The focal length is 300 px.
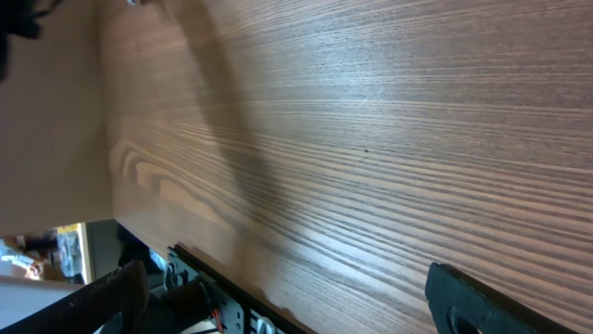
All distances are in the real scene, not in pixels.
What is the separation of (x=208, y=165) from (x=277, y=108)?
17.7 centimetres

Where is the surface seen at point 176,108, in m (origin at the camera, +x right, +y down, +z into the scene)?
(-0.202, -0.100, 0.517)

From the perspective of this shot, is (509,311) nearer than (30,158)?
Yes

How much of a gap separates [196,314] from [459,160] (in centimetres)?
38.8

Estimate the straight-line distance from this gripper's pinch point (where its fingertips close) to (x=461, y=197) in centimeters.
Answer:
18.1

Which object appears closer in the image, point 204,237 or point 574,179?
point 574,179

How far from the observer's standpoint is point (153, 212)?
0.639 m

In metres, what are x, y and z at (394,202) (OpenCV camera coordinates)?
(0.088, 0.032, 0.262)

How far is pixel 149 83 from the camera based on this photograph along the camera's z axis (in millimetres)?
581

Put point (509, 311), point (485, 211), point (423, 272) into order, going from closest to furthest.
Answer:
point (509, 311) → point (485, 211) → point (423, 272)

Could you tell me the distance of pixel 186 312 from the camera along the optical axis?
0.410m

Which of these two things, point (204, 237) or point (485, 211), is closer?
point (485, 211)

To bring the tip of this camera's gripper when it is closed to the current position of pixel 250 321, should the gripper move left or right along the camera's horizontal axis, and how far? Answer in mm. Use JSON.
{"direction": "left", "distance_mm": 56}

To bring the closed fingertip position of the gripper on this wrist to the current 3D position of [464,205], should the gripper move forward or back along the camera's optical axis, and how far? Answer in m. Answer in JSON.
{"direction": "forward", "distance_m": 0.128}

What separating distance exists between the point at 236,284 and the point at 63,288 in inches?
8.34

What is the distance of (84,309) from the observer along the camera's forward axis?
65 mm

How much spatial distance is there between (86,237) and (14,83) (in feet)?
4.095

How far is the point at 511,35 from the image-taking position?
193 mm

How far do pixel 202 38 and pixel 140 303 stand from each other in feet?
1.398

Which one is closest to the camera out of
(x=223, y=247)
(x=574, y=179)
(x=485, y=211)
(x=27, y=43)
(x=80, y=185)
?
(x=574, y=179)

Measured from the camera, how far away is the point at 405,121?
0.247 m

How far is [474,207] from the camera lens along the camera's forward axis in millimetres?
218

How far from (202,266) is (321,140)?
325mm

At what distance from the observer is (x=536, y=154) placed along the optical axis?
19.0 centimetres

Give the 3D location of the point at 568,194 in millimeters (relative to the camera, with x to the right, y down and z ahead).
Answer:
(169, 17, 183)

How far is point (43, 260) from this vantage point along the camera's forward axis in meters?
1.677

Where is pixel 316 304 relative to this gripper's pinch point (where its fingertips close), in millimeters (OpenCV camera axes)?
(26, 122, 245)
